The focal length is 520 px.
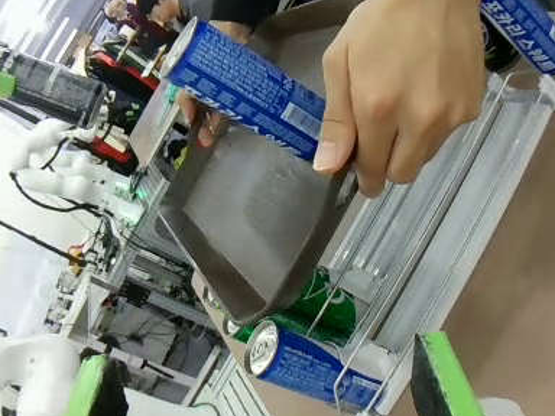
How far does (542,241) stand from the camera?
0.41 metres

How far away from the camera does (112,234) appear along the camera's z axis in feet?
8.91

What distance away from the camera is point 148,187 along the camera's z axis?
282.6 centimetres

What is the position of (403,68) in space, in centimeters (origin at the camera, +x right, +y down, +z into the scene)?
(7.0, -7.8, 27.9)

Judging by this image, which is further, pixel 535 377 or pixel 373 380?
pixel 373 380

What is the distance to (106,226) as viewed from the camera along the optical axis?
270.7cm

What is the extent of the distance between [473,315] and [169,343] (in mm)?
2987

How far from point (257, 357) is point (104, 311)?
9.365ft

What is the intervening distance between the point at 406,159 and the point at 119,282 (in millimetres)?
2642

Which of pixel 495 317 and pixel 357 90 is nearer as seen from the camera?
pixel 357 90

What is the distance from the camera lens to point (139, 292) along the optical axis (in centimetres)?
290.7

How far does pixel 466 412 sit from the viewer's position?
0.347ft

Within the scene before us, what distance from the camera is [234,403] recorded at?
0.99m

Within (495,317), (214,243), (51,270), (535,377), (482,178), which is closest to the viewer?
(535,377)

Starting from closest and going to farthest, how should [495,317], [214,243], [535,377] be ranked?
[535,377] → [495,317] → [214,243]

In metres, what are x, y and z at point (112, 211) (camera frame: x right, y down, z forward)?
(-0.860, 0.017, 2.647)

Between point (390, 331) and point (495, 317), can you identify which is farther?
point (390, 331)

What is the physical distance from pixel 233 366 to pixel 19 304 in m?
2.32

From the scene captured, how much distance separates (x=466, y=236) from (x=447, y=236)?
2.5cm

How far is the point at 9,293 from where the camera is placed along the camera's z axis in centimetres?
284.2

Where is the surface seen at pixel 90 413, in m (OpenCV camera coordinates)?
(-0.044, 0.048, 0.112)

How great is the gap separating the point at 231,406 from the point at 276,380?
621mm

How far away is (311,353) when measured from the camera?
0.44 meters
